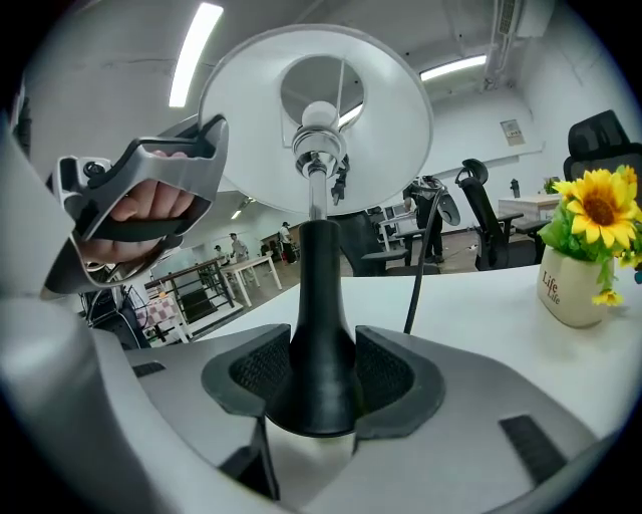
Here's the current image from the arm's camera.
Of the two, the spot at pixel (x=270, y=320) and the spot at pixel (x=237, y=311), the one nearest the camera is the spot at pixel (x=270, y=320).
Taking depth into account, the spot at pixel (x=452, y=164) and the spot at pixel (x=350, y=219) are 3.19 m apart.
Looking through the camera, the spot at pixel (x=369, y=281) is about 0.42 m away.
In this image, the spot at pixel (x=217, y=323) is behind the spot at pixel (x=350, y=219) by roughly 0.94 m.
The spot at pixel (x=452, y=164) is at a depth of 2.33 m.
